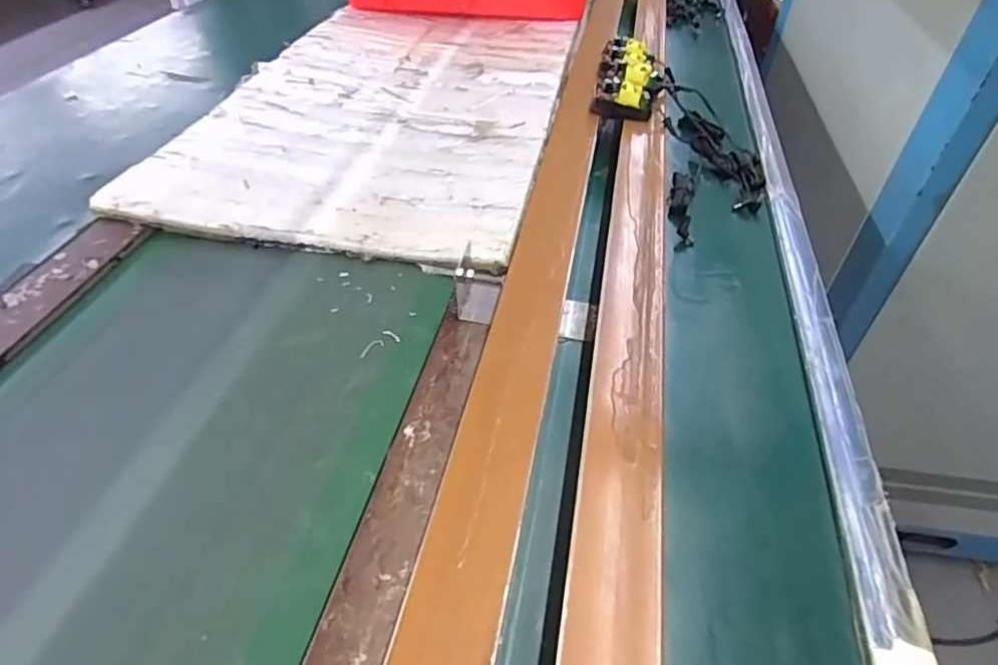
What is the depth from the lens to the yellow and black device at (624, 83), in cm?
74.9
